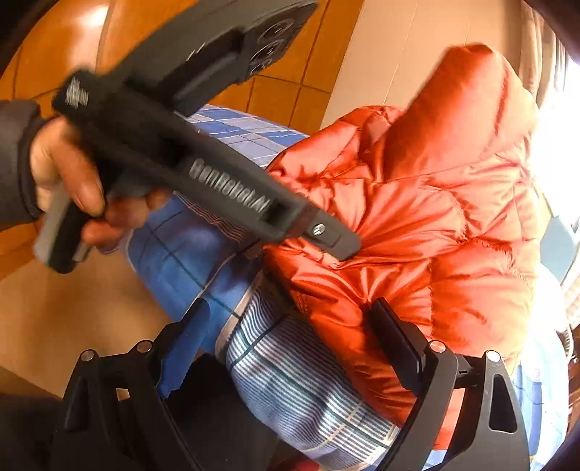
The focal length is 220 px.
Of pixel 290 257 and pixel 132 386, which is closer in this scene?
pixel 132 386

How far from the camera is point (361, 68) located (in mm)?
1217

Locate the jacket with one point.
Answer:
[416,217]

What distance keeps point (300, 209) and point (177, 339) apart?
7.1 cm

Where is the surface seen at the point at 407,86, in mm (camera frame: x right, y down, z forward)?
(795, -1073, 1125)

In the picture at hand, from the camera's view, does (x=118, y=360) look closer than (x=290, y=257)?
Yes

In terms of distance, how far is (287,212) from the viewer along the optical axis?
83 mm

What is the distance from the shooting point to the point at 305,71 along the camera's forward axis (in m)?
1.058

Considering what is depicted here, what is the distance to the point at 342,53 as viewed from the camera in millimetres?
1102

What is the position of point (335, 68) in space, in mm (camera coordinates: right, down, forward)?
(296, -1179, 1178)

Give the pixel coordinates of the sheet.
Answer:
(290, 377)

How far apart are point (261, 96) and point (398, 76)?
98.2cm

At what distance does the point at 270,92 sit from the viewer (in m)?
1.019

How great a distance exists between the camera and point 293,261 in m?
0.115

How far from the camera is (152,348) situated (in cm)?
6.8

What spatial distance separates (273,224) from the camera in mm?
84

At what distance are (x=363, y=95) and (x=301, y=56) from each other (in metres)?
0.602

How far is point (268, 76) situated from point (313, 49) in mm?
368
